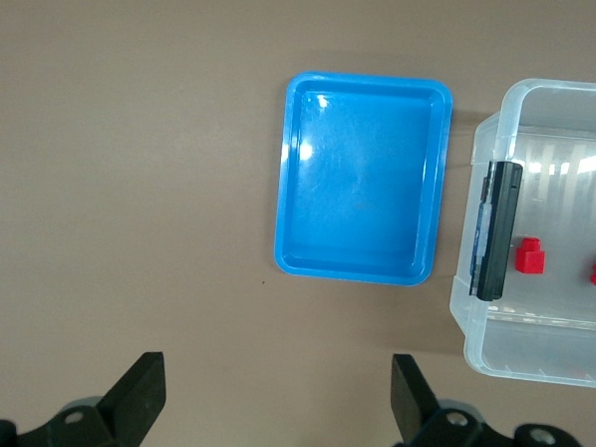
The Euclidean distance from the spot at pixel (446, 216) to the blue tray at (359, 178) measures 162 mm.
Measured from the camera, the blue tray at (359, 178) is 658 mm away.
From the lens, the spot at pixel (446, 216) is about 655 mm away.
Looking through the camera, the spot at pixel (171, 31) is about 653 mm away.
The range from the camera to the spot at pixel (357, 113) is 646 mm.
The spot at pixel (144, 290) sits 708 mm from the camera.
